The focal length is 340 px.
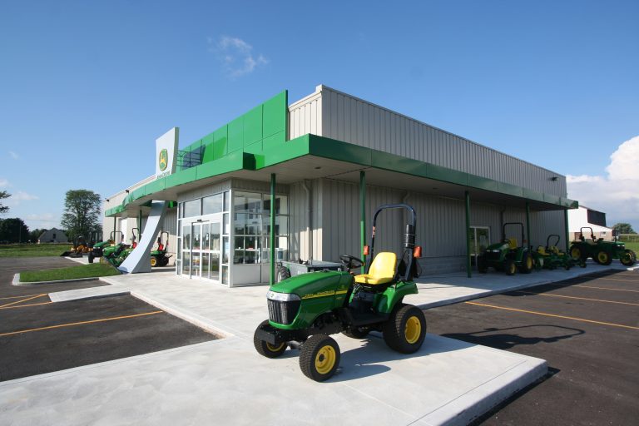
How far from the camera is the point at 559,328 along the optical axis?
19.1 feet

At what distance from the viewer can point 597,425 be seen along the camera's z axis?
284cm

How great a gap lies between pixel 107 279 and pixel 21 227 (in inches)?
3410

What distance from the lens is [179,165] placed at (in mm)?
16719

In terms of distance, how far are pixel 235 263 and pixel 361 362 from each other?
6.98 meters

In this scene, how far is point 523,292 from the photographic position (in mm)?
9773

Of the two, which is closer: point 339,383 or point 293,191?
point 339,383

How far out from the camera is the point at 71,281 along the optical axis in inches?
480

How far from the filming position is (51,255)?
33.2m

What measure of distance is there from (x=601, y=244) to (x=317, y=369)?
2141 centimetres

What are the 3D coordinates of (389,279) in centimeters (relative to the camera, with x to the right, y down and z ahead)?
(92, 87, 445)

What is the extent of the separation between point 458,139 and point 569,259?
8039 millimetres

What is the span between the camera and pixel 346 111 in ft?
33.4

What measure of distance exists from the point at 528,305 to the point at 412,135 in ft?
22.7

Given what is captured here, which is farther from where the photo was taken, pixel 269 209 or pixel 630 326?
pixel 269 209

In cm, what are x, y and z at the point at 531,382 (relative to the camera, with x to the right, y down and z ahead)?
(226, 181, 364)

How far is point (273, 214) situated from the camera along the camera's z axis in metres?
9.55

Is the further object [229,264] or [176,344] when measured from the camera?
[229,264]

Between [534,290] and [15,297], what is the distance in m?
14.6

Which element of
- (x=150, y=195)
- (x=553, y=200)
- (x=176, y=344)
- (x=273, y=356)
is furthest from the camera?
(x=553, y=200)

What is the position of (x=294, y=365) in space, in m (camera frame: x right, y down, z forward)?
(-0.29, 1.74, 3.88)

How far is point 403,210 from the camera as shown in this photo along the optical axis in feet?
41.3

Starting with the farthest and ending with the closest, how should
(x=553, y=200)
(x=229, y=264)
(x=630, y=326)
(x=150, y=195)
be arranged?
1. (x=553, y=200)
2. (x=150, y=195)
3. (x=229, y=264)
4. (x=630, y=326)
